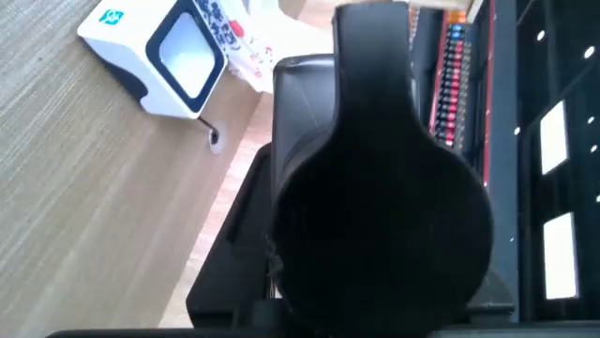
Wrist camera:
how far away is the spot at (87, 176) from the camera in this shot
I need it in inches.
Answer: 11.9 in
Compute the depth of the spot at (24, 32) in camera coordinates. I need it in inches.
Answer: 8.8 in
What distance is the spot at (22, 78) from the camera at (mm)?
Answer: 228 mm
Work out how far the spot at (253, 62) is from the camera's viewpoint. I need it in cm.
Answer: 45.0 cm
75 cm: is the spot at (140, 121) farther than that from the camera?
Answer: no
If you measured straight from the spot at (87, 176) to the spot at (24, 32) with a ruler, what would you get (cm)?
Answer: 13.5 cm
